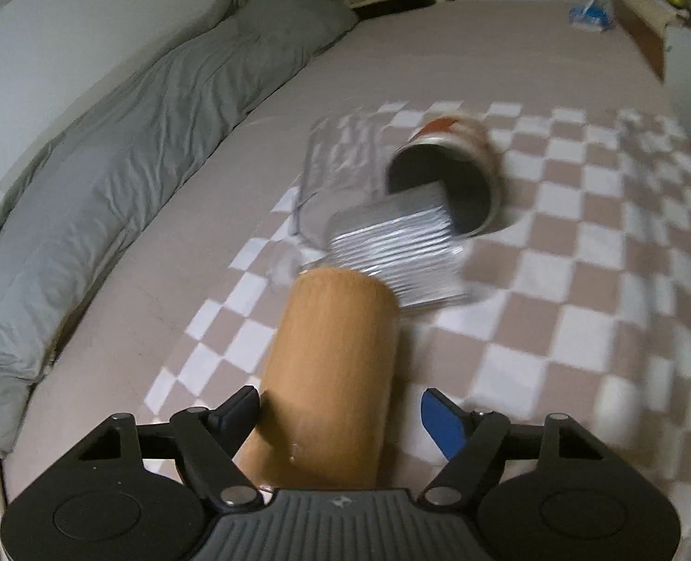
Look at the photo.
Which one is closer to the lens, the checkered cloth @ 574,272 or pixel 157,365, in this image?
=> The checkered cloth @ 574,272
Which one is closer to the lens, the wooden tan cup @ 332,374 or pixel 469,266, in this image?
=> The wooden tan cup @ 332,374
Which one is closer to the lens, pixel 445,373 or pixel 614,153, in this image?
=> Pixel 445,373
